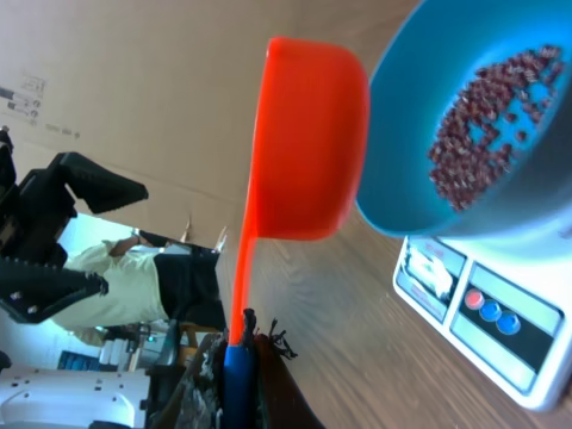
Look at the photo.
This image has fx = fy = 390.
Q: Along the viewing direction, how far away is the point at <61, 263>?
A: It's about 32.6 centimeters away.
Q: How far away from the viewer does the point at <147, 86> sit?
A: Its depth is about 90.8 centimeters.
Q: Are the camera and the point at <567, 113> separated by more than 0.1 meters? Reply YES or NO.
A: YES
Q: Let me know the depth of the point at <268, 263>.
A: The camera is 72.2 centimeters from the point at <268, 263>.
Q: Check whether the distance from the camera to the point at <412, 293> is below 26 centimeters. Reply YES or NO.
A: NO
